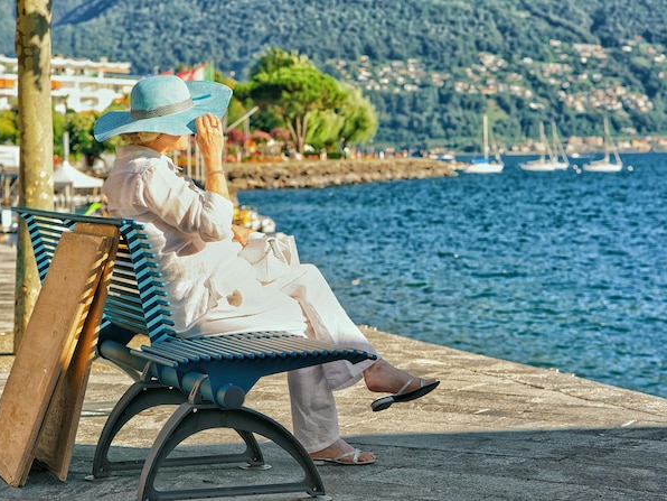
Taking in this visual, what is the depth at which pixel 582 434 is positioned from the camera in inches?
197

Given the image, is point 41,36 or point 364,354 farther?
point 41,36

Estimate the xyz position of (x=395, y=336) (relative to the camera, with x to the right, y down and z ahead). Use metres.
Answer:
(0.45, 0.62, 8.53)

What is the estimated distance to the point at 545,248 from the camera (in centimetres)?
3828

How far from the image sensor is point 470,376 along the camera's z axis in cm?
659

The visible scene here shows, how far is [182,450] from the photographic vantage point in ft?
15.3

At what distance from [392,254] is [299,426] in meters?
29.9

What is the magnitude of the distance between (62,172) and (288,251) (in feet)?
117

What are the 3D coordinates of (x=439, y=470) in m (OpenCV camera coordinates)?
(0.38, 0.79, 4.27)

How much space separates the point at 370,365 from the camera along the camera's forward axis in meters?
4.22

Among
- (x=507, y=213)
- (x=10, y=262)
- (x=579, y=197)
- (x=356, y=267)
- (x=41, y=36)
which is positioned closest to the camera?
(x=41, y=36)

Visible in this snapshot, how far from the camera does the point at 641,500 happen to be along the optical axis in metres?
3.85

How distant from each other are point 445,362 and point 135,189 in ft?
11.7

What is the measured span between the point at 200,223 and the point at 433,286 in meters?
21.1

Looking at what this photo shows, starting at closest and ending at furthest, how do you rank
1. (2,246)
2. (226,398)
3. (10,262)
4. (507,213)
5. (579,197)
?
(226,398) < (10,262) < (2,246) < (507,213) < (579,197)

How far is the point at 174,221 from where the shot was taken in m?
3.89

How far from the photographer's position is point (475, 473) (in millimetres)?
4213

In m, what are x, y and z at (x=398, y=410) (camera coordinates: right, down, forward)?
(0.31, 0.75, 5.57)

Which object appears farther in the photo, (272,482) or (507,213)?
(507,213)

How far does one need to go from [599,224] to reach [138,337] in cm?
4497

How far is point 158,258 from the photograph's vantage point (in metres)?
3.95

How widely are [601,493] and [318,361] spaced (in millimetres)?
1075

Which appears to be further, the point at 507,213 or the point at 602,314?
the point at 507,213
